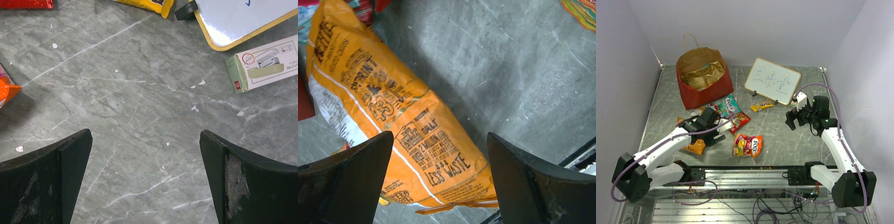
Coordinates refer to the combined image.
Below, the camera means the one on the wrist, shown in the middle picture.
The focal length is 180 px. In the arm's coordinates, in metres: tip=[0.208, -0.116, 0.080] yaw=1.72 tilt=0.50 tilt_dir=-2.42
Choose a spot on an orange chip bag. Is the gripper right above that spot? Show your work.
Orange chip bag: at (391, 121)
Where the gripper would land: (466, 102)
Offset right in the picture ≈ -0.079 m
Offset up in the picture ≈ -0.017 m
Picture right, in the arm's axes = (cos(yaw), sin(yaw)) = (cos(1.72), sin(1.72)) = (-0.149, 0.989)
Picture up, in the arm's axes = (-sin(yaw), cos(yaw)) = (-0.989, -0.149)
Move = offset right × picture right + offset up × picture up = -0.079 × (-0.149, 0.989) + (-0.017) × (-0.989, -0.149) = (0.029, -0.076) m
Goal = tip + move = (0.208, -0.116) + (0.029, -0.076) = (0.237, -0.192) m
Distance to move = √(0.029² + (-0.076)²) = 0.081 m
Lined up (within 0.02 m)? 0.081 ≥ 0.02, so no
